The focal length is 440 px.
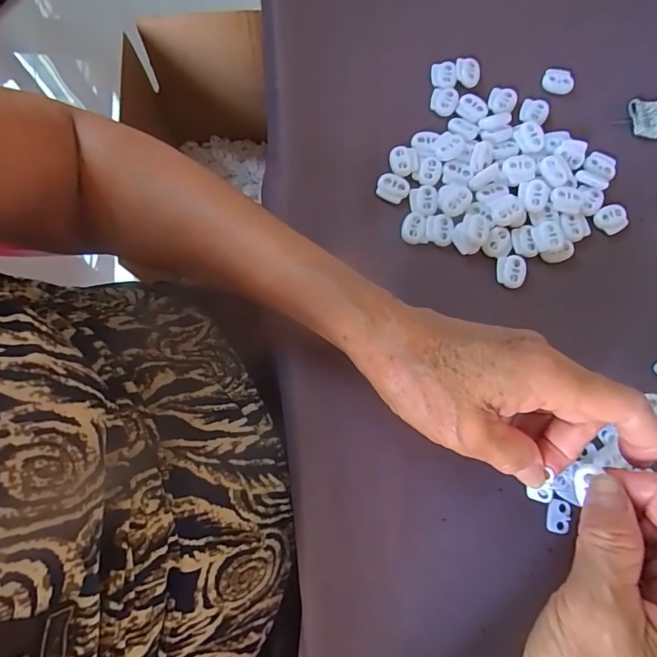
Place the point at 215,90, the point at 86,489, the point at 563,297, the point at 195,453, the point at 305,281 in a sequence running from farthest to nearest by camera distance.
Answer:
the point at 215,90 > the point at 563,297 > the point at 195,453 > the point at 305,281 > the point at 86,489

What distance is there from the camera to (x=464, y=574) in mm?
256

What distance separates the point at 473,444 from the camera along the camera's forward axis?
19.9cm

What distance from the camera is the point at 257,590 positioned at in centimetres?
26.4

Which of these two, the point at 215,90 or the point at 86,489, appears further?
the point at 215,90

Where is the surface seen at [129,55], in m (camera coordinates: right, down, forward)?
(-0.294, -0.402, 0.655)

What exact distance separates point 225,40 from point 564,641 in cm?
75.2

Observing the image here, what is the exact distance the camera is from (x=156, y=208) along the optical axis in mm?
249

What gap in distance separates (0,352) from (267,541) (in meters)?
0.18

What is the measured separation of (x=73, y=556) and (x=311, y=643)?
15.0 cm

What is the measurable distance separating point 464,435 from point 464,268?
0.449ft

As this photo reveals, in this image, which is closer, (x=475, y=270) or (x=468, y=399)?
(x=468, y=399)

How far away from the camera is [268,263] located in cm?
22.9

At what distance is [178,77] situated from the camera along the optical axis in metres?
0.70

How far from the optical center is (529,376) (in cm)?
18.9

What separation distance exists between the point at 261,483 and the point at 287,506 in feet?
0.09

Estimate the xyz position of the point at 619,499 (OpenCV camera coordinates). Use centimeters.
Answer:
(12.8, 7.5, 19.6)

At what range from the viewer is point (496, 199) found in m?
0.30

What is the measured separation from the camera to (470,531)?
0.26m

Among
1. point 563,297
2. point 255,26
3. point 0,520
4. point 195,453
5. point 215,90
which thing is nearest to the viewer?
point 0,520

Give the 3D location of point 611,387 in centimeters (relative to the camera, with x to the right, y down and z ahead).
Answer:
(12.1, 2.5, 19.0)

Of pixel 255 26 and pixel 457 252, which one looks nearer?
pixel 457 252

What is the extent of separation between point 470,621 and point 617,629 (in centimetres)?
10.3
